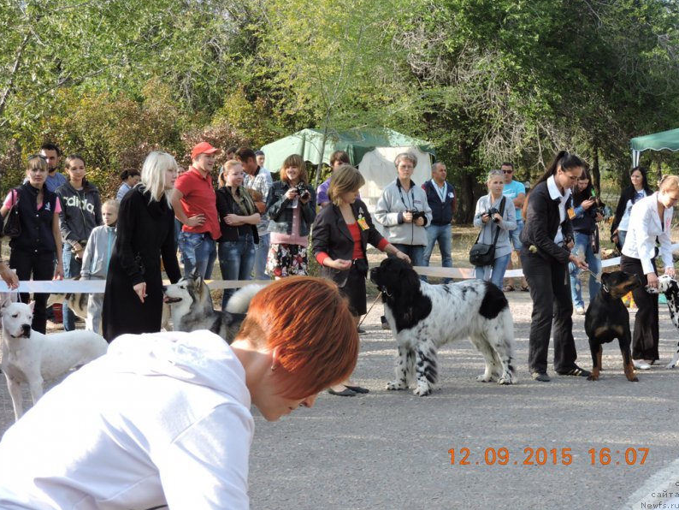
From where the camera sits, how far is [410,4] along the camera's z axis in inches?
967

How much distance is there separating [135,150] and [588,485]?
60.0 feet

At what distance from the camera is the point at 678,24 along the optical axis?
27441 mm

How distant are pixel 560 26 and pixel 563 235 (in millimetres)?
20634

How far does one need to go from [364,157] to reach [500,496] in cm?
2046

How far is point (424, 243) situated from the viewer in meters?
10.9

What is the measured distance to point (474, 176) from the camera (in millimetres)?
31987

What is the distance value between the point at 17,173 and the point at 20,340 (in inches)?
682

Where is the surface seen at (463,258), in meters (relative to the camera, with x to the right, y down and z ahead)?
(2.93, 0.09, 20.19)

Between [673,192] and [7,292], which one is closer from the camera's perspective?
[7,292]

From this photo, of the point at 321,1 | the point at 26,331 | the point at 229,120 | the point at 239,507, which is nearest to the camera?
the point at 239,507

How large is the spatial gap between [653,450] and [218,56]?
2503cm

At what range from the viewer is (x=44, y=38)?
12008mm

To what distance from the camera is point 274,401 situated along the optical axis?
1847mm

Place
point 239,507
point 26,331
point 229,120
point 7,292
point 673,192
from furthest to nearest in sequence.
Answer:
1. point 229,120
2. point 673,192
3. point 7,292
4. point 26,331
5. point 239,507

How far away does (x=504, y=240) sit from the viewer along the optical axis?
37.8 ft

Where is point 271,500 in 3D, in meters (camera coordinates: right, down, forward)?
(-0.37, 1.33, 4.60)

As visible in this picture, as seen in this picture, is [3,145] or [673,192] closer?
[673,192]

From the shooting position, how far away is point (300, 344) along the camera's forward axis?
1758 millimetres

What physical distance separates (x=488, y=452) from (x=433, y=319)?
6.96ft

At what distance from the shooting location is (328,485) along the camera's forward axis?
487 cm

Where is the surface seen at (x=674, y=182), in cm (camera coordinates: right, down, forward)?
(333, -72, 846)

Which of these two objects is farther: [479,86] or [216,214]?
[479,86]
